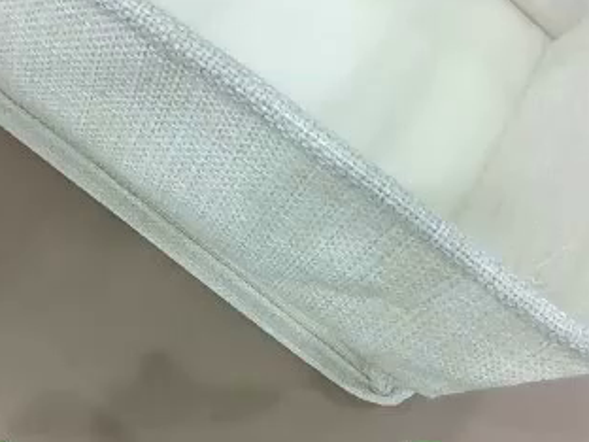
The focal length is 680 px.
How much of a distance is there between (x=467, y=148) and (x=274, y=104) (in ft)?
0.579

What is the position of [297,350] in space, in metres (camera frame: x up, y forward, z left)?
(-0.047, 0.249, -0.001)

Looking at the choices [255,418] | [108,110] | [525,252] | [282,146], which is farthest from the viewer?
[255,418]

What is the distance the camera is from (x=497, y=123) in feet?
0.974

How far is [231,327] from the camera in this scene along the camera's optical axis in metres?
0.246

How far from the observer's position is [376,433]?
0.255 metres

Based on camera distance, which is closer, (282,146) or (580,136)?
(282,146)

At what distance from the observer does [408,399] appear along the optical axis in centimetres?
26.0

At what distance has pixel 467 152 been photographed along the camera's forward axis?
289 millimetres

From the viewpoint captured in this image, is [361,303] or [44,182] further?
[44,182]

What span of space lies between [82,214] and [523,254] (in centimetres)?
15.3

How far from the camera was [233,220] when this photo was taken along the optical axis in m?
0.184

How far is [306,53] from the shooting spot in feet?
0.906

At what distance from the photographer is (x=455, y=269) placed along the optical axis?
0.139 metres

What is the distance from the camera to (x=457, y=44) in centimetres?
30.0

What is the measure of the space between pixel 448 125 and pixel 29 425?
0.206m

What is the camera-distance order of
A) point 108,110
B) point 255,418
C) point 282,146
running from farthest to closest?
point 255,418 > point 108,110 > point 282,146

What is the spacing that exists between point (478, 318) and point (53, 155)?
159mm

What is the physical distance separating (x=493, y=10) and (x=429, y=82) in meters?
0.058

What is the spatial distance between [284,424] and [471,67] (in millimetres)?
175

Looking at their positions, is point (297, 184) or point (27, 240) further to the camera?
point (27, 240)

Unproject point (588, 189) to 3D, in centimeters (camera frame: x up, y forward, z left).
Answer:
(1.1, 20.6, -9.4)

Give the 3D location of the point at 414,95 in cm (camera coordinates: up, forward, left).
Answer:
(5.4, 28.7, -5.1)
